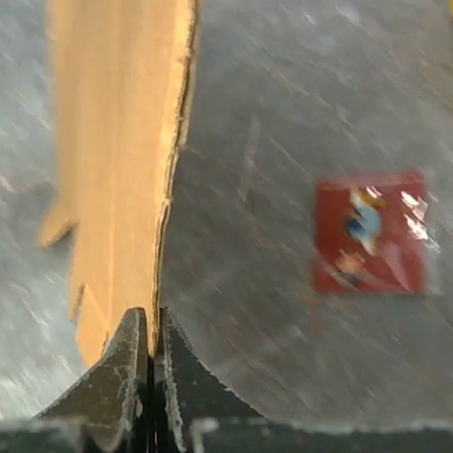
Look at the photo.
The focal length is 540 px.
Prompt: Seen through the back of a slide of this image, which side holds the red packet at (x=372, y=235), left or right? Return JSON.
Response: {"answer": "left"}

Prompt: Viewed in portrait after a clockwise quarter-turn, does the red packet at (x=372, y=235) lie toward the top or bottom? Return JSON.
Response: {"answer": "bottom"}

